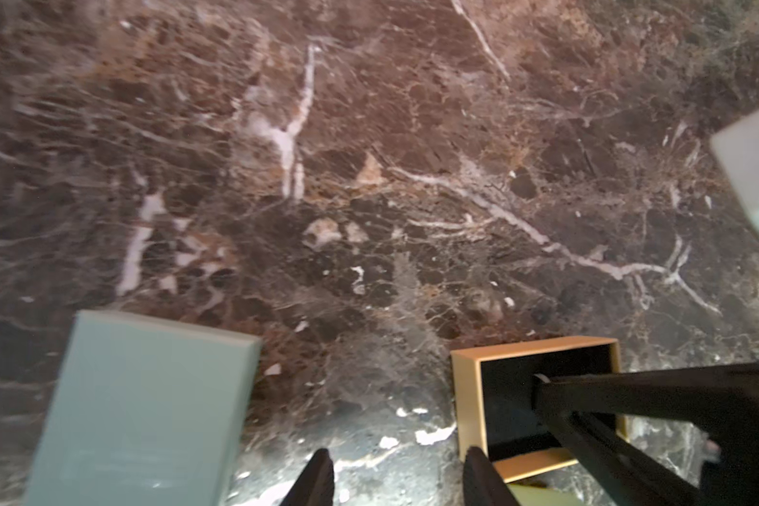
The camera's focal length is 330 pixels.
tcp to the tan box at (524,453) along the approach axis, how far
Give it in m.
0.040 m

How far should you strafe to line up with the tan box at (524,453)? Give it in m.
right by 0.061 m

